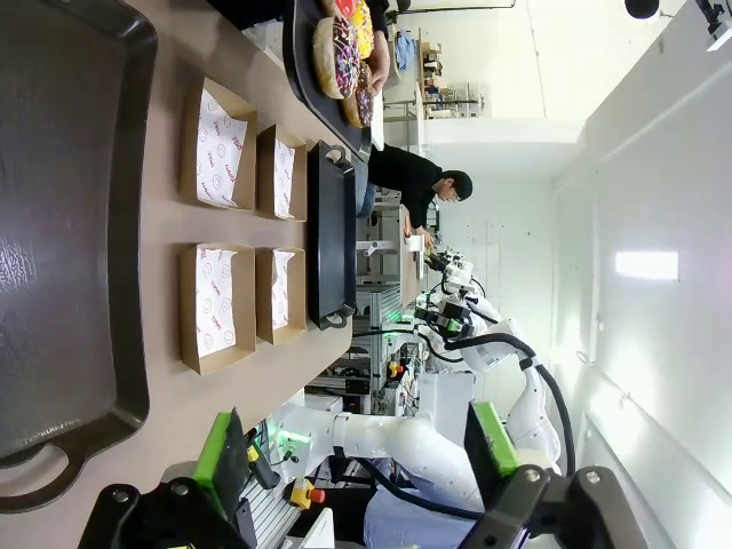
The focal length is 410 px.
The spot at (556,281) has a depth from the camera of 4.4 m.
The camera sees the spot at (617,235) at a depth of 3.0 m.
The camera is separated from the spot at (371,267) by 3.3 m.
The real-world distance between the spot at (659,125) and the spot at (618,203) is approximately 0.9 m.
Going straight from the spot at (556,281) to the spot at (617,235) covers 1.5 m.
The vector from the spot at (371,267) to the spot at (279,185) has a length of 2.6 m.
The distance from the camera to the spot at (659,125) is 2.2 m.
